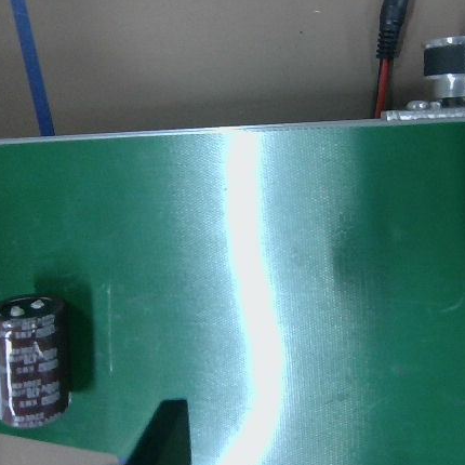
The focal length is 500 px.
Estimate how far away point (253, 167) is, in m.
0.19
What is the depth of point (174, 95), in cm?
26.4
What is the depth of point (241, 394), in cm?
21.0
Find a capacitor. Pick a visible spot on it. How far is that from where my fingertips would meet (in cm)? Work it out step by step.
Where the fingertips would meet: at (338, 406), depth ≈ 16.0 cm
Capacitor: at (28, 324), depth ≈ 21.2 cm
Ahead = object depth − fingertip depth = 21.2 − 16.0 = 5.2 cm
Right of the fingertips ≈ -12.8 cm
Down from the fingertips ≈ -1.5 cm
Distance = √(ahead² + right² + down²) = √(5.2² + (-12.8)² + (-1.5)²) = 13.9 cm
